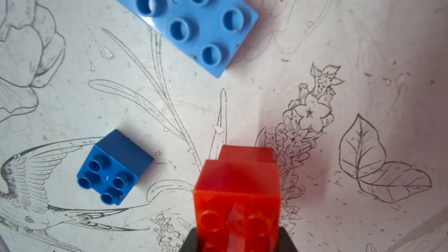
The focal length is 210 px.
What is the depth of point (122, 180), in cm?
12.4
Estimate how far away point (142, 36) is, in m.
0.114
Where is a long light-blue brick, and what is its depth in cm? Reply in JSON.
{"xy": [175, 1], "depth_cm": 8.8}
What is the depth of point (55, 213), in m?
0.179
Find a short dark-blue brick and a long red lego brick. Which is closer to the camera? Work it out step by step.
Short dark-blue brick: pixel (114, 166), depth ≈ 12.7 cm
Long red lego brick: pixel (236, 197), depth ≈ 7.5 cm
Comparison: 7.5 < 12.7
Closer to the camera: long red lego brick
